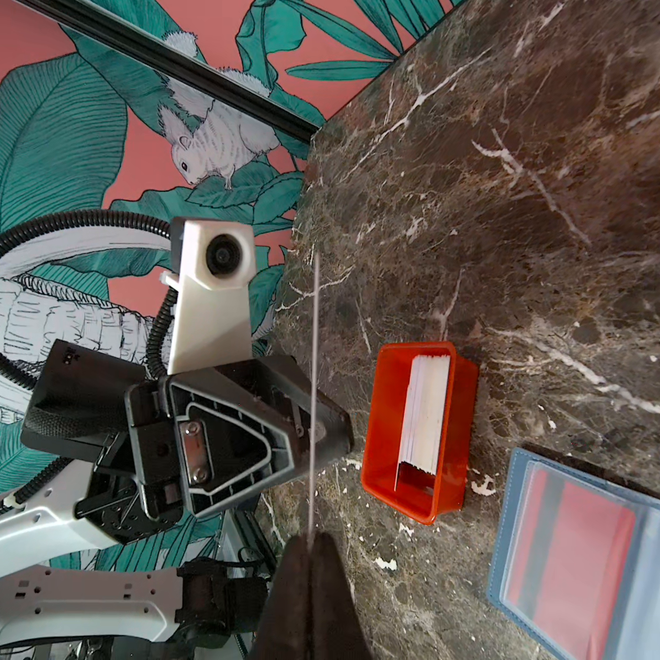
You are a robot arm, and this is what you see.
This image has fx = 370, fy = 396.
will need to grip the small orange tray, how wide is it
In inches, please. Digits only. 3.8
What's the depth to the small orange tray? In inches, please. Digits only. 12.2
